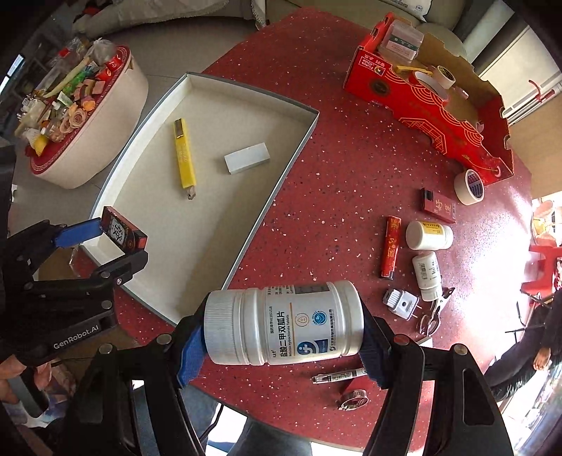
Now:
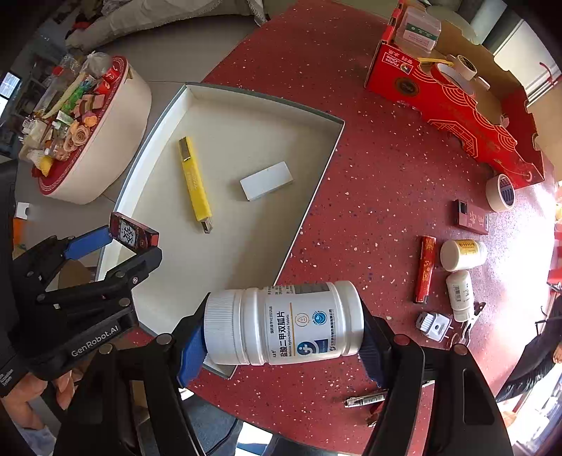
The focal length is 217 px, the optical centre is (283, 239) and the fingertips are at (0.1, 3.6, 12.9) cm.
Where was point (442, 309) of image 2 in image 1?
[410, 288]
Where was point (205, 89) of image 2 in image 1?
[203, 79]
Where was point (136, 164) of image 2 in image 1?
[130, 144]
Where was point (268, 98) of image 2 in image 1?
[257, 90]
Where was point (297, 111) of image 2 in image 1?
[280, 102]
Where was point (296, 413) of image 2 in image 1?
[263, 388]
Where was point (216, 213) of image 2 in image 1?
[200, 183]
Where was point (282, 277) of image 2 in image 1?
[254, 243]
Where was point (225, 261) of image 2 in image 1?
[204, 225]
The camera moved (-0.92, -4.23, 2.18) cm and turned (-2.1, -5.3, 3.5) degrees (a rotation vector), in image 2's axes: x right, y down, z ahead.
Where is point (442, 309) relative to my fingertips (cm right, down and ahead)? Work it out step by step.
Match in image 1: (410, 288)
Lens distortion: too large to triangulate
Estimated depth ≈ 20.8 cm
Right of the camera ≈ 20.1 cm
Down from the camera ≈ 8.9 cm
Offset = (right, down, depth) - fingertips = (20.1, 8.9, 20.8) - (0.1, 3.6, 12.9) = (20.0, 5.3, 7.9) cm
Between the fingers? no
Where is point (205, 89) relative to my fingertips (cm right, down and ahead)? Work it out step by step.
Match in image 1: (203, 79)
Lens distortion: too large to triangulate
Estimated depth ≈ 21.2 cm
Right of the camera ≈ -9.8 cm
Down from the camera ≈ -18.9 cm
Offset = (right, down, depth) - fingertips = (-9.8, -18.9, 21.2) - (0.1, 3.6, 12.9) = (-9.9, -22.5, 8.3) cm
Between the fingers? no
